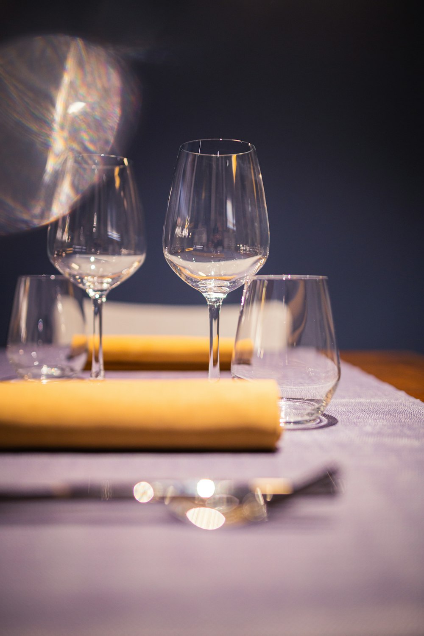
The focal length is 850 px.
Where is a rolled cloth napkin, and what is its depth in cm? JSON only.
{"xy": [161, 352], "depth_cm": 99.0}
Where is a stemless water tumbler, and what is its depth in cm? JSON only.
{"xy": [290, 343], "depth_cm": 65.2}
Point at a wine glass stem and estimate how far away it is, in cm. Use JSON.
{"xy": [98, 338], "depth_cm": 77.8}
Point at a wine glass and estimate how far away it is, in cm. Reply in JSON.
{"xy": [216, 223], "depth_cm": 72.6}
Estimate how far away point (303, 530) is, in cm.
51.5
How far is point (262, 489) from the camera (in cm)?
54.7
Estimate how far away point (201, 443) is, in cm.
60.9
